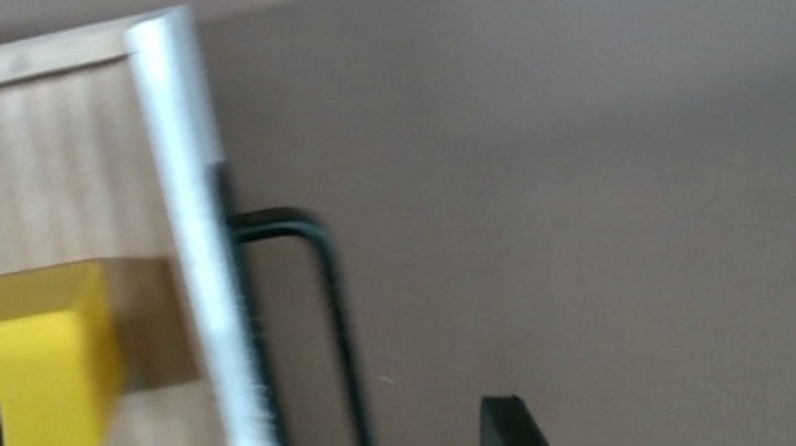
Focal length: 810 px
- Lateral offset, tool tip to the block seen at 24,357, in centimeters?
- 7.6 cm left.
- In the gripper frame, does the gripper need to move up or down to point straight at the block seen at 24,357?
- Down.
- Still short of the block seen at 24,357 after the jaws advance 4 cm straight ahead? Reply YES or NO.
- YES.
